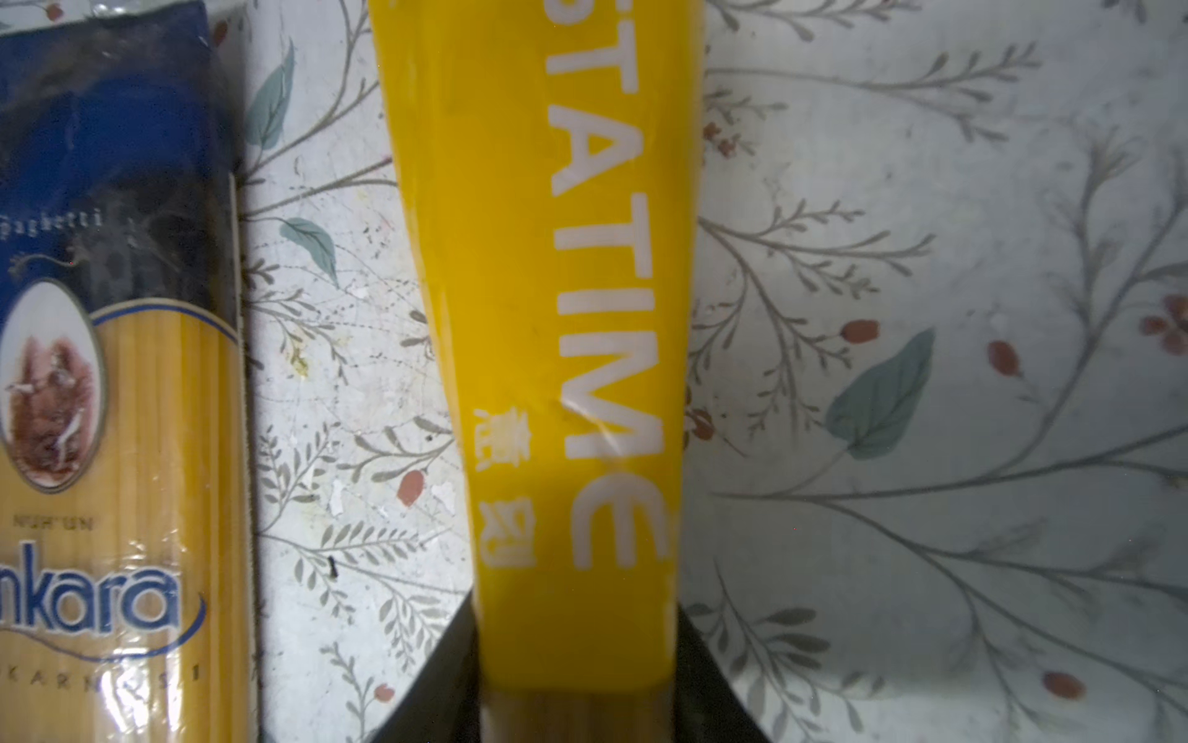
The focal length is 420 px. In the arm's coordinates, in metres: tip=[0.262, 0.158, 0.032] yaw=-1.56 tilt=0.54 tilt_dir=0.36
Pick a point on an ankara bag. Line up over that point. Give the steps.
Ankara bag: pixel (116, 419)
Where the gripper would land: (567, 600)
Gap right in the picture ≈ -0.128 m
Gap up in the picture ≈ 0.036 m
Picture right, in the arm's axes = (cos(yaw), sin(yaw)) = (cos(-1.56), sin(-1.56)) = (0.011, -1.000)
Picture up, in the arm's axes = (-sin(yaw), cos(yaw)) = (1.000, 0.011)
Move = gap right × picture right + gap up × picture up = -0.128 × (0.011, -1.000) + 0.036 × (1.000, 0.011) = (0.035, 0.128) m
Goal = tip + move = (0.262, 0.158) + (0.035, 0.128) = (0.297, 0.286) m
Distance to move = √(0.035² + 0.128²) = 0.133 m
Lined up before moving (within 0.02 m)? 0.133 ≥ 0.02, so no
